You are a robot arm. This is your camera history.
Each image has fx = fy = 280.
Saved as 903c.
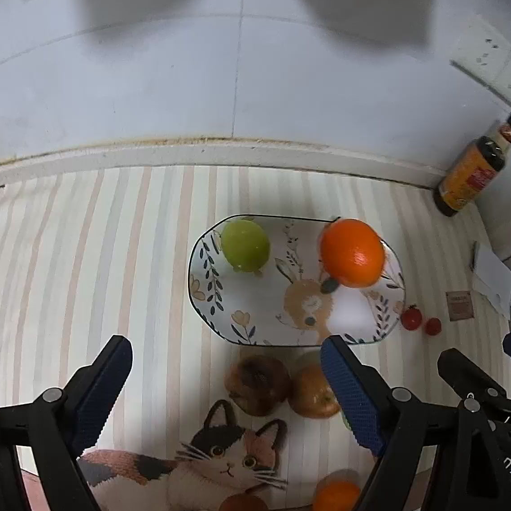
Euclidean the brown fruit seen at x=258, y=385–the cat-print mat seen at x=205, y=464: 126 mm
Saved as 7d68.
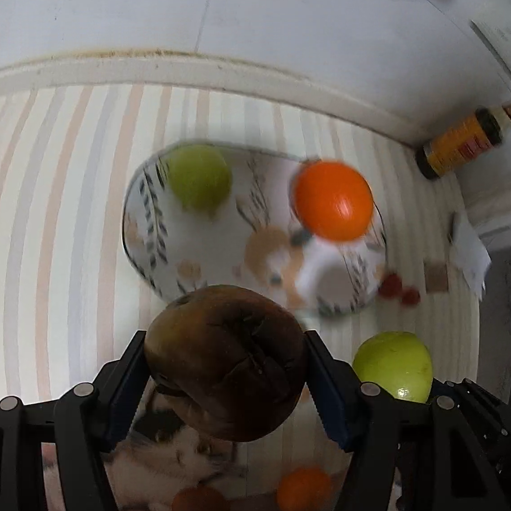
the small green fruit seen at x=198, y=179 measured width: 53 mm
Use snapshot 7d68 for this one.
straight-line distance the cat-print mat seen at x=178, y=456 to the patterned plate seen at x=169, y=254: 192 mm
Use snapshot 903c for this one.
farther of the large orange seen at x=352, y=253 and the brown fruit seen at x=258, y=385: the large orange
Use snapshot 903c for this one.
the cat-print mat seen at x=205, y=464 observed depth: 246 mm
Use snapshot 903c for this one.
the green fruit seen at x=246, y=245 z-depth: 287 mm
